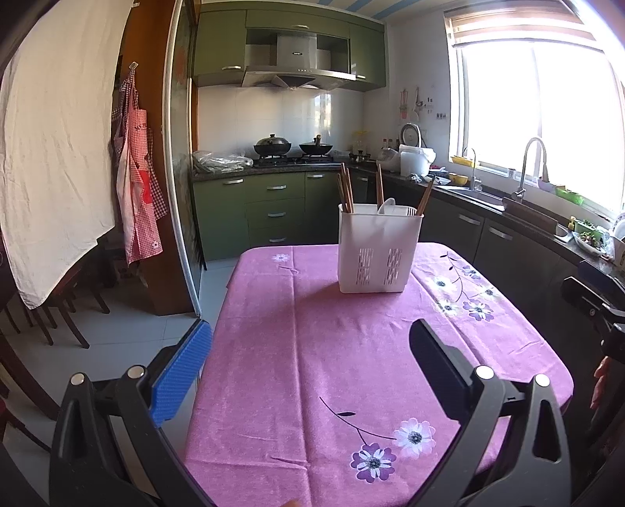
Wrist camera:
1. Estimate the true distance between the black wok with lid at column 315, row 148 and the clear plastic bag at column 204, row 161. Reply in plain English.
The distance is about 933 mm.
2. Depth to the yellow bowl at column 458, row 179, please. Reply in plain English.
I'd estimate 1291 mm.
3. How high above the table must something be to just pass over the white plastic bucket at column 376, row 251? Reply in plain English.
Its top is 154 mm up.
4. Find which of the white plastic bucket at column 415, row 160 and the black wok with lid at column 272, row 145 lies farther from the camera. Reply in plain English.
It would be the black wok with lid.
